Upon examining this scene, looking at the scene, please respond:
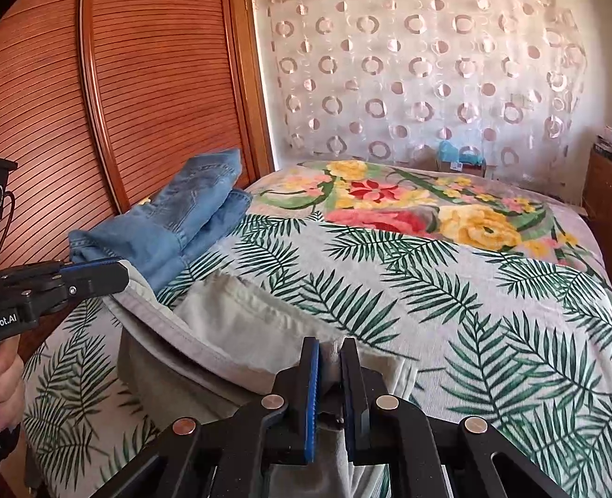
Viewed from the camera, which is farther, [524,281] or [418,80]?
[418,80]

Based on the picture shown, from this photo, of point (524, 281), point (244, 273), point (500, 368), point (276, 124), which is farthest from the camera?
point (276, 124)

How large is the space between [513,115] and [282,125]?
1.720 meters

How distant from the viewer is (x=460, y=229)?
1042 mm

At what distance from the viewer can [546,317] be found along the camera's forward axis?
0.233 meters

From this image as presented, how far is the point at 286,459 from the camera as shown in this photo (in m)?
0.066

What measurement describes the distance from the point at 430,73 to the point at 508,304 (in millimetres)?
1960

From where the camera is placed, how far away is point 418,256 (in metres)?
0.343

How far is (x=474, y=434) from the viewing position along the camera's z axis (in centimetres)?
6.0

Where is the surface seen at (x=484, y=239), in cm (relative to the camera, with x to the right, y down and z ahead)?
(62.5, -4.7, 97.8)

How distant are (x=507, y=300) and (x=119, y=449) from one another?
0.387 m

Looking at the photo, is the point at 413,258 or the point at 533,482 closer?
the point at 533,482

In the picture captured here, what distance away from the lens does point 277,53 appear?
2.011m

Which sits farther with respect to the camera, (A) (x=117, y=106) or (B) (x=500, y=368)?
(A) (x=117, y=106)

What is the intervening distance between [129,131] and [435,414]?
1.049m

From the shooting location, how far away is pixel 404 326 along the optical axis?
0.850ft

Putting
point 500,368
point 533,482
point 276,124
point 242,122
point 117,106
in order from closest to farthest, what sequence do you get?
point 533,482, point 500,368, point 117,106, point 242,122, point 276,124

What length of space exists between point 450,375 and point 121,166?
998mm

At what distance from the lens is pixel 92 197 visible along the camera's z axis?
2.436 feet

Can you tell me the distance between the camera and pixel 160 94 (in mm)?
912

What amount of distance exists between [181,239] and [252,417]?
0.367 m

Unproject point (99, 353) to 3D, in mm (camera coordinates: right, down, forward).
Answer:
(-242, 111, 287)

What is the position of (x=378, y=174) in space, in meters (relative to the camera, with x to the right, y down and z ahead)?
(0.361, -0.379, 1.523)
